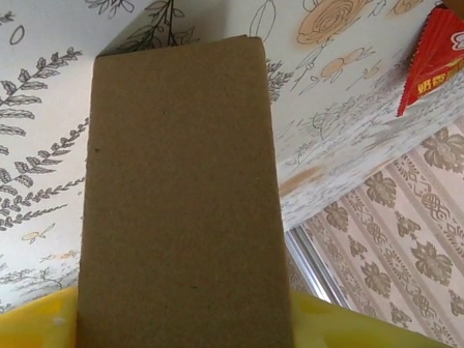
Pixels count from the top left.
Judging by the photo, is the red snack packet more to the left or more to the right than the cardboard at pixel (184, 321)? Right.
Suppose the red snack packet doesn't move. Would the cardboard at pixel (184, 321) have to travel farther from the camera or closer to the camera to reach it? Farther.
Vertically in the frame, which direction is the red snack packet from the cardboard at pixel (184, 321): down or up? Up.
